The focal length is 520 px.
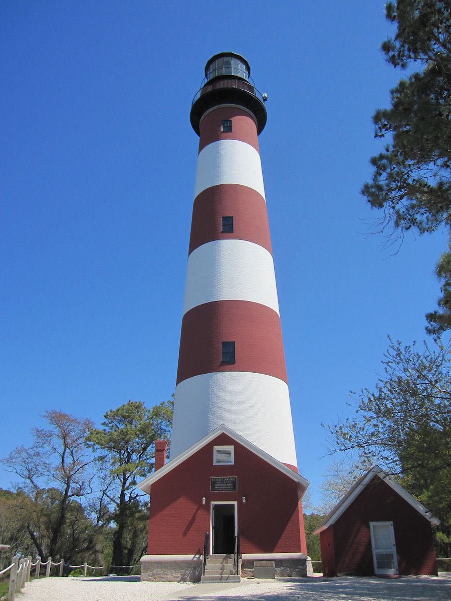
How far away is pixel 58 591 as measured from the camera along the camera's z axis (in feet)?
39.0

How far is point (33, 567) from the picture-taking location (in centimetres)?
1852

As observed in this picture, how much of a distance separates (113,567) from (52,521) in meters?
4.87

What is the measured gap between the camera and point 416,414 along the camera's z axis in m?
11.0

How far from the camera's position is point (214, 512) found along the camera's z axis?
652 inches

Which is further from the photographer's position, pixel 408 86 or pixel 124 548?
pixel 124 548

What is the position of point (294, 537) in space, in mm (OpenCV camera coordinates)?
(1963, 6761, 14828)

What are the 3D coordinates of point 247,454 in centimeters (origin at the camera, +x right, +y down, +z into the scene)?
(67, 465, 1570)

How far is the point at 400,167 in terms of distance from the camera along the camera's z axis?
9.77 m

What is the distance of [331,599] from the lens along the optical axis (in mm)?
9516

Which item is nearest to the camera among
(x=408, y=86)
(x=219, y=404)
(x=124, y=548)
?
(x=408, y=86)

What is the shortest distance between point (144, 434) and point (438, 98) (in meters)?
25.1

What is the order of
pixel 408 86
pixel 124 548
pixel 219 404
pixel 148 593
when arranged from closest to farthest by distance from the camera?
1. pixel 408 86
2. pixel 148 593
3. pixel 219 404
4. pixel 124 548

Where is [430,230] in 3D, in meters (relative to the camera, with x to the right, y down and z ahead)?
(3.98, -1.36, 10.10)

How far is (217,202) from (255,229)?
193 centimetres

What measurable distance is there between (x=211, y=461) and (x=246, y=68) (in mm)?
20061

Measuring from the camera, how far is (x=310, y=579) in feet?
45.4

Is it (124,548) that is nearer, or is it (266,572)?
(266,572)

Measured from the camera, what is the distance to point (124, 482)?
28.5m

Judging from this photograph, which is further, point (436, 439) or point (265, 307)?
point (265, 307)

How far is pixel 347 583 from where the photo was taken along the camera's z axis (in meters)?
12.4

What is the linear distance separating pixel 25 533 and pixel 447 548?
23.8 m

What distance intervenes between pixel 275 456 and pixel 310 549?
623 inches
